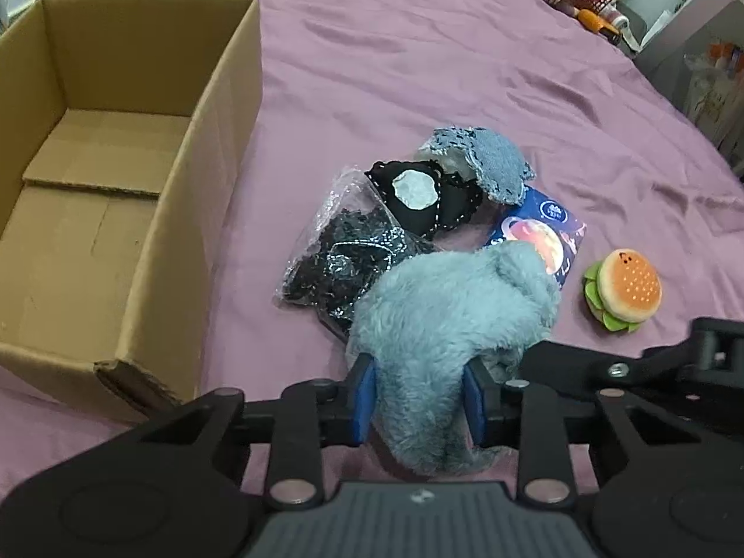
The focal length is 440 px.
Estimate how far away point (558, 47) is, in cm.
43.8
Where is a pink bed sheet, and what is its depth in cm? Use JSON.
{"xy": [390, 38], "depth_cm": 32.9}
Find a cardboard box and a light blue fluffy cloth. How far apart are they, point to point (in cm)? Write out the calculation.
Cardboard box: pixel (105, 123), depth ~ 21.7 cm
Light blue fluffy cloth: pixel (442, 309), depth ~ 14.3 cm
Difference in the image plane ~ 23.7 cm
Depth difference = 21.7 - 14.3 = 7.4 cm
Total distance = sqrt(difference in the image plane**2 + depth difference**2) = sqrt(23.7**2 + 7.4**2) = 24.8 cm
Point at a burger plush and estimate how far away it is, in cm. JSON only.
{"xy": [621, 285], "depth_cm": 24.3}
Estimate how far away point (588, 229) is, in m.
0.29
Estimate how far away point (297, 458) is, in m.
0.07
